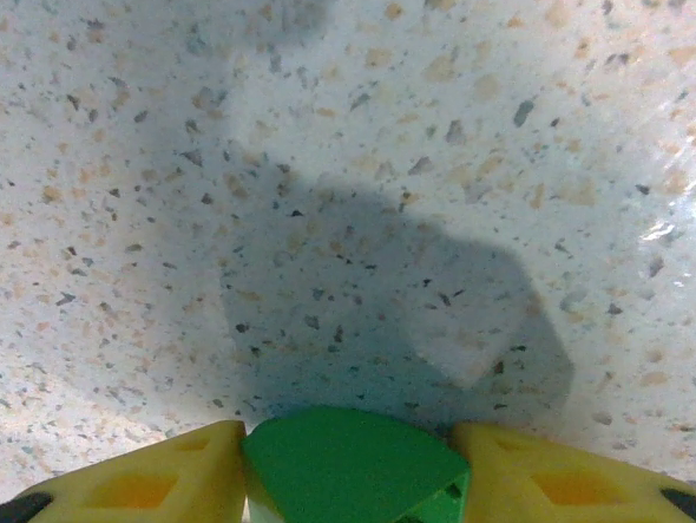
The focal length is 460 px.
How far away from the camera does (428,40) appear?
6.2 cm

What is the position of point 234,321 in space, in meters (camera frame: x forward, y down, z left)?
(0.088, 0.011, 0.022)

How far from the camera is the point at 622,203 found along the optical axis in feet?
0.217

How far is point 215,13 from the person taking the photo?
65mm

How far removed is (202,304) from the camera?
0.286ft

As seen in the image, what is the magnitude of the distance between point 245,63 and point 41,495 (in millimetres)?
67

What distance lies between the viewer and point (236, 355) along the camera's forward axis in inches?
3.59

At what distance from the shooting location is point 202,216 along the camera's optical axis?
79 millimetres

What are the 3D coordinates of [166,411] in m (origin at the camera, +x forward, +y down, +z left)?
(0.102, 0.034, 0.041)

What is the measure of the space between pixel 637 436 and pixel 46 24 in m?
0.120

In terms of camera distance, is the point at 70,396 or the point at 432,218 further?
the point at 70,396

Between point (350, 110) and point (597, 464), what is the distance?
6.5 centimetres

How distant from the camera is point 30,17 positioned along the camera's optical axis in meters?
0.071

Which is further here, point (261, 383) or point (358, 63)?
point (261, 383)

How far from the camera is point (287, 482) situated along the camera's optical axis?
7.6 centimetres

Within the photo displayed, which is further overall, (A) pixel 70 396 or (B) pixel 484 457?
(A) pixel 70 396

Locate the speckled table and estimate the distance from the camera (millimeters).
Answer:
[107,162], 78 millimeters

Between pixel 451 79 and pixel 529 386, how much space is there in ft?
0.176
